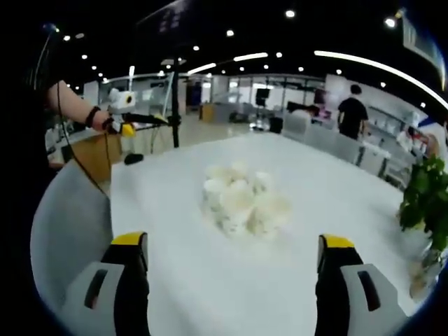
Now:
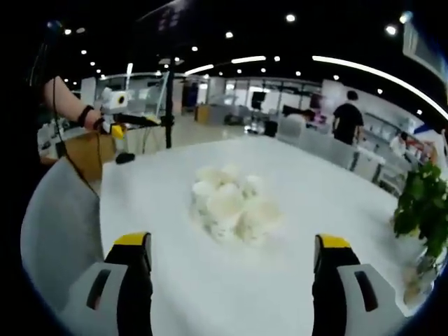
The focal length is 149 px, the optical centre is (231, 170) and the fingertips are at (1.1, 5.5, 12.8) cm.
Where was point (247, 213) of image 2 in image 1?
[258, 208]
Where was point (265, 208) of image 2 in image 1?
[275, 203]
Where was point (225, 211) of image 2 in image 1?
[236, 207]
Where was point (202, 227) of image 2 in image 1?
[214, 223]
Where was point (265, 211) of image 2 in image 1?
[275, 206]
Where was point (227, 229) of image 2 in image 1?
[239, 224]
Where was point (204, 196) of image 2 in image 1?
[215, 193]
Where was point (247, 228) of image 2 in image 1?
[258, 223]
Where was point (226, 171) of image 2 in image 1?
[235, 169]
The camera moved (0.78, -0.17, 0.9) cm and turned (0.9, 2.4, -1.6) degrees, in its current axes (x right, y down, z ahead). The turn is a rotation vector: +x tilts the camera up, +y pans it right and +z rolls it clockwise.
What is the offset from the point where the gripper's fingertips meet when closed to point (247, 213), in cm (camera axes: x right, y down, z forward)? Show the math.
In image 1: (258, 208)
Lens distortion: small
Without the rotation = (258, 208) rotated by (-0.9, -2.4, 1.6) degrees = (251, 211)
Shift in x = 251 - 247 = 4 px, too small to triangulate
Depth ≈ 25.2 cm
Right of the camera ≈ 2.8 cm
Down from the camera ≈ 7.6 cm
From the fingertips = (right, down, depth) - fingertips = (2.8, 7.6, 25.2) - (1.1, 5.5, 12.8) = (1.7, 2.1, 12.4) cm
Between the fingers? no
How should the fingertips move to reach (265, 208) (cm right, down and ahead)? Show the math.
In image 1: (275, 203)
Lens distortion: small
Without the rotation = (275, 203) rotated by (-0.9, -2.4, 1.6) degrees = (267, 206)
Shift in x = 267 - 265 = 2 px, too small to triangulate
Depth ≈ 26.9 cm
Right of the camera ≈ 6.5 cm
Down from the camera ≈ 7.3 cm
From the fingertips = (right, down, depth) - fingertips = (6.5, 7.3, 26.9) - (1.1, 5.5, 12.8) = (5.4, 1.8, 14.1) cm
Between the fingers? no
